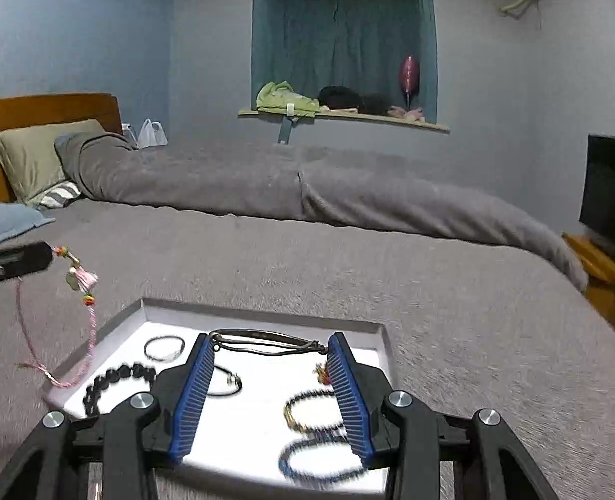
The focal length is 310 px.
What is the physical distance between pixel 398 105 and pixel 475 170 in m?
0.95

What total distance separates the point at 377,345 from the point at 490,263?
40.5cm

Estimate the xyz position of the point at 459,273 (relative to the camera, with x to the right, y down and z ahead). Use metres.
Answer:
(0.282, 0.038, 0.520)

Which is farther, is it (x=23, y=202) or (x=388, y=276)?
(x=23, y=202)

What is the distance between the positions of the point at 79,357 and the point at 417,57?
9.842 feet

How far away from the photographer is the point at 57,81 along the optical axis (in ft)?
3.70

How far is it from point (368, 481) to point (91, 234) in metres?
0.80

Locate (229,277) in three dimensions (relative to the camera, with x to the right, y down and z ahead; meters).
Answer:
(-0.123, 0.043, 0.479)

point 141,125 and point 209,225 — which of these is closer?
point 209,225

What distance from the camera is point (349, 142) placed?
2212 mm

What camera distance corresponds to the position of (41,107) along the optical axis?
99.0 cm

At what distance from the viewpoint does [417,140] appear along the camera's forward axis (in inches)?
83.07

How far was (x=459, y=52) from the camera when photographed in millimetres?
1772

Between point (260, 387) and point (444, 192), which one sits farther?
point (444, 192)

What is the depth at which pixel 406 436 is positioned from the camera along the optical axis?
0.204ft

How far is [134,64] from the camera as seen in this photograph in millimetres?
1725

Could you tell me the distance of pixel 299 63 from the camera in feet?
8.25
